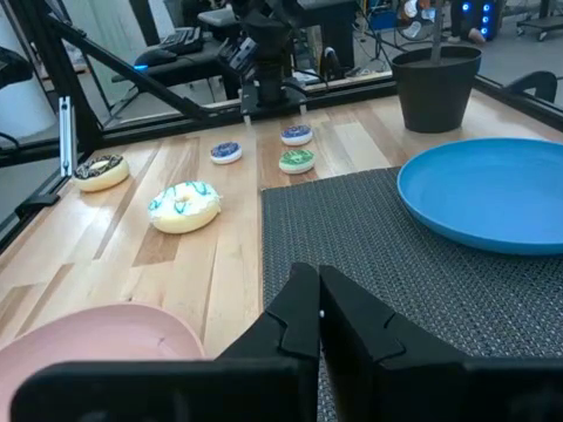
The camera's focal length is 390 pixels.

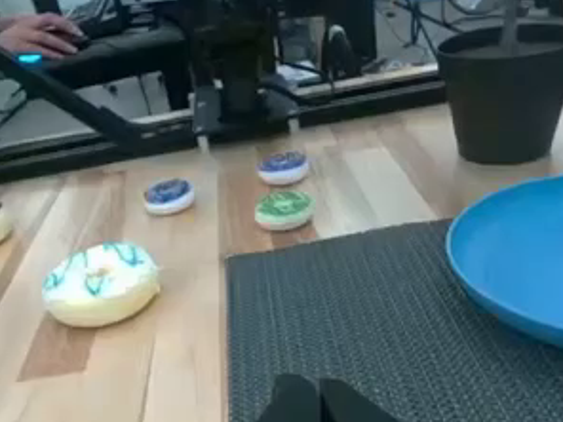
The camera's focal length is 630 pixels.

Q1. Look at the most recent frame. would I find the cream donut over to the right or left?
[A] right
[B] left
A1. B

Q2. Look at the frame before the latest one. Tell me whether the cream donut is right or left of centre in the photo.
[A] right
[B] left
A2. B

